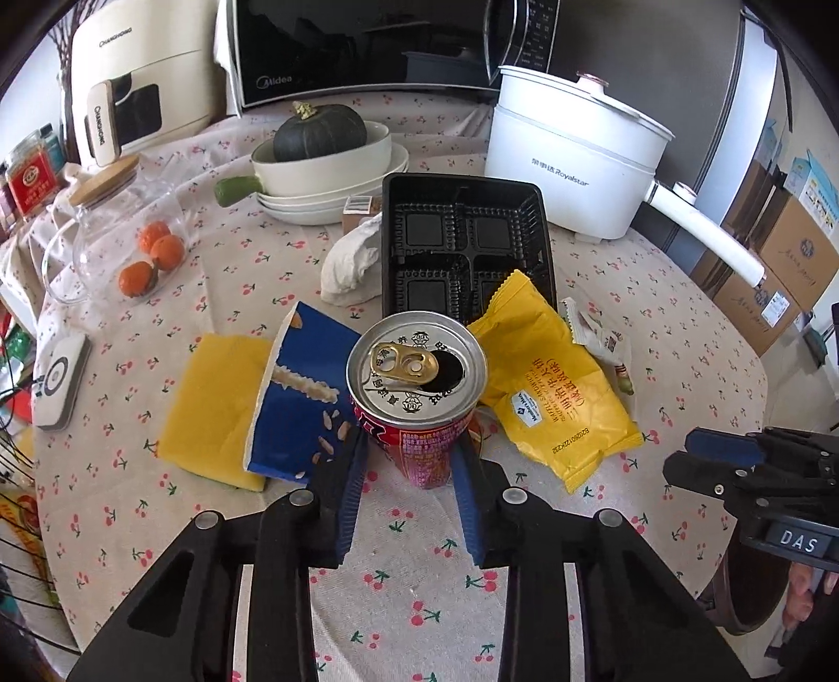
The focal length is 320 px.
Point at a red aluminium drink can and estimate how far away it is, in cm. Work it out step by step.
Location: (418, 368)
Edges: (347, 367), (470, 417)
Span in the image = √((470 − 347)² + (417 − 367)²) = 133 px
True span ≈ 4.5 cm
Depth = focal length × true span ÷ span in the image = 320 × 4.5 ÷ 133 = 10.8 cm
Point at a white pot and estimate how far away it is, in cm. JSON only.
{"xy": [592, 152], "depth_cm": 24.2}
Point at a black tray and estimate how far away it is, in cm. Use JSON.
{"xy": [455, 235], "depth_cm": 21.1}
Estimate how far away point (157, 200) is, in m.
0.23
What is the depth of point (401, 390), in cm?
10.5
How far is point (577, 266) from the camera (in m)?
0.29
